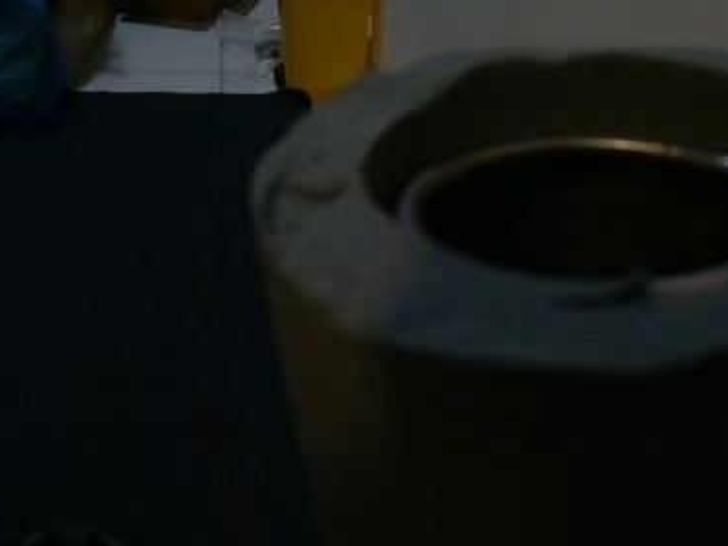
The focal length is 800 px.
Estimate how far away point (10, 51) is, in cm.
140.6
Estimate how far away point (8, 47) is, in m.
1.403
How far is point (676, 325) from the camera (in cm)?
10.1
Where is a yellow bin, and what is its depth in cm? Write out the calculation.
Location: (331, 4)
Opposite edges: (282, 25), (370, 25)
Size in pixels = 370 - 282 = 88 px
Actual size ~ 17.5 cm
Distance = focal length * actual size / size in pixels = 800 * 17.5 / 88 = 159.1 cm
